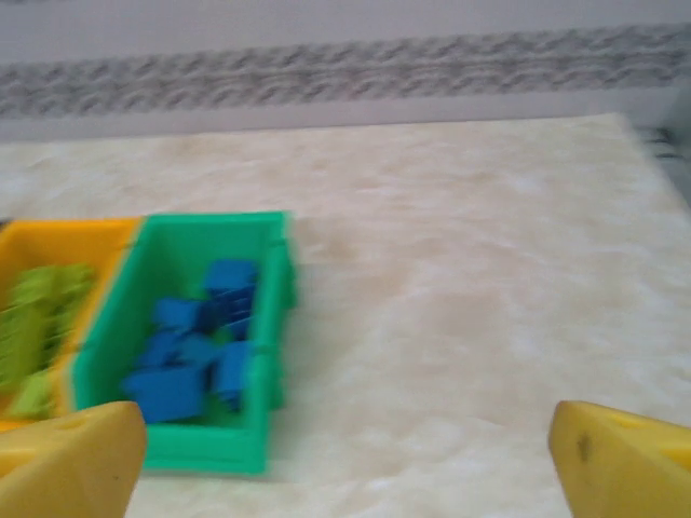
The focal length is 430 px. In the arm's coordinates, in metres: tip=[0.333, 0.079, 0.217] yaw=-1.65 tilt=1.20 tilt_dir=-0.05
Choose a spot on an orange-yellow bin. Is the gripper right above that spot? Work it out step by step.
Orange-yellow bin: pixel (97, 243)
Where the gripper would land: below the picture
Error right in the picture ≈ -0.223 m
Error up in the picture ≈ 0.220 m
Picture right, in the arm's axes = (cos(yaw), sin(yaw)) = (cos(-1.65), sin(-1.65)) = (-0.079, -0.997)
Picture up, in the arm's axes = (-sin(yaw), cos(yaw)) = (0.997, -0.079)
Move = error right * picture right + error up * picture up = -0.223 * (-0.079, -0.997) + 0.220 * (0.997, -0.079) = (0.237, 0.205) m
Target = tip + move = (0.333, 0.079) + (0.237, 0.205) = (0.570, 0.284) m
Length of the move = sqrt(0.237^2 + 0.205^2) = 0.313 m
Lined up (within 0.02 m)? 0.313 >= 0.02, so no
